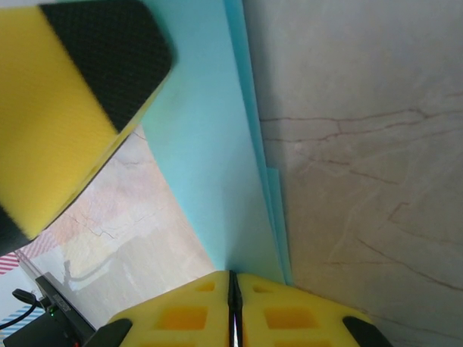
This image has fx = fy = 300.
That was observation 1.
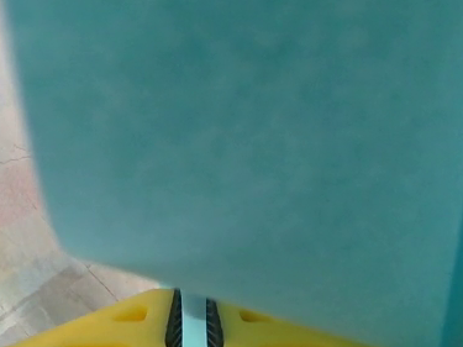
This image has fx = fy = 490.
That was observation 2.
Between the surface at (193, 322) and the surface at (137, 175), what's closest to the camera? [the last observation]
The surface at (137, 175), I think.
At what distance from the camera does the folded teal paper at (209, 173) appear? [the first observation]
78 mm or so.
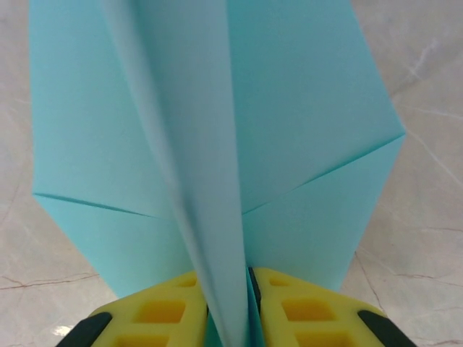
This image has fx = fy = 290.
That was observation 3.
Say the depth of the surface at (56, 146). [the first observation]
That's 64 mm.
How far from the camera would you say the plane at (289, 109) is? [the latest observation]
Looks like 76 mm.
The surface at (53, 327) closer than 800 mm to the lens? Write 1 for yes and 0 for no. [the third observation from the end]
1
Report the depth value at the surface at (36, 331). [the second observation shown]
The depth is 195 mm.
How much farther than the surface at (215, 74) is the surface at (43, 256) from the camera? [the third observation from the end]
The surface at (43, 256) is farther by 294 mm.
